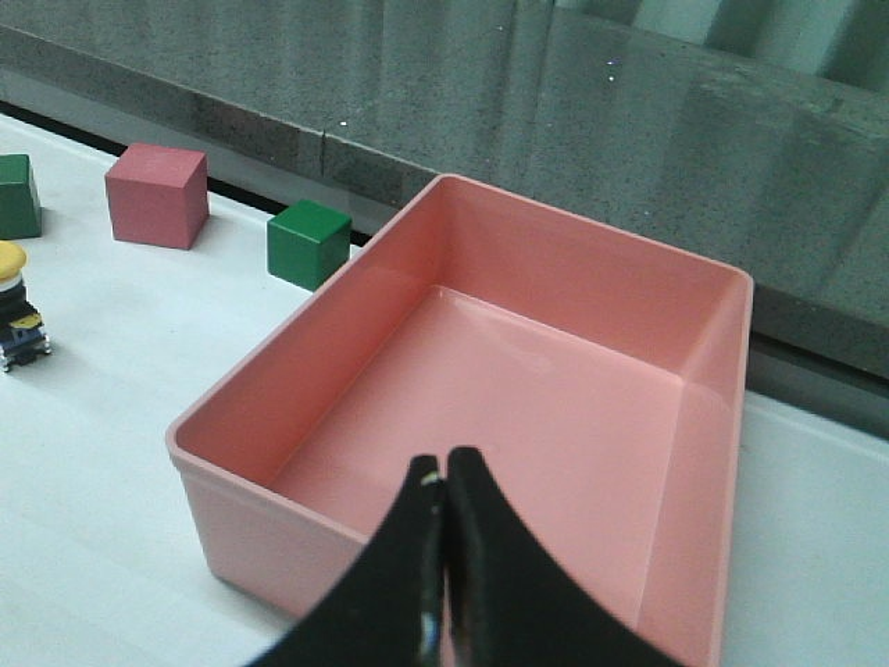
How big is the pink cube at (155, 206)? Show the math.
True span ≈ 8.1 cm
Opposite edges: (150, 244), (163, 148)
Span in pixels = √((163 - 150)² + (244 - 148)²) = 97 px
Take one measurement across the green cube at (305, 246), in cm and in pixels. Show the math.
True span ≈ 6.7 cm
Opposite edges: (292, 283), (320, 206)
Span in pixels = √((320 - 292)² + (283 - 206)²) = 82 px
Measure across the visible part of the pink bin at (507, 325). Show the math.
True span ≈ 25.7 cm
Opposite edges: (226, 376), (737, 441)
Span in pixels = √((737 - 226)² + (441 - 376)²) = 515 px
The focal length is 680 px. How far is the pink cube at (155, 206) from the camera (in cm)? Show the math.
Distance = focal length × true span / span in pixels = 680 × 8.1 / 97 = 56.8 cm
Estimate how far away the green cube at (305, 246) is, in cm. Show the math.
Distance = focal length × true span / span in pixels = 680 × 6.7 / 82 = 55.6 cm
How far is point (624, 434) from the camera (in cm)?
47.9
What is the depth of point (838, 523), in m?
0.452
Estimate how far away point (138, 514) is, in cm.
37.6
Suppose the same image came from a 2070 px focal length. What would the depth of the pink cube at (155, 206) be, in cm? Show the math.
Distance = focal length × true span / span in pixels = 2070 × 8.1 / 97 = 172.9 cm
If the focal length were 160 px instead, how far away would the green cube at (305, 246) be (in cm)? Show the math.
Distance = focal length × true span / span in pixels = 160 × 6.7 / 82 = 13.1 cm
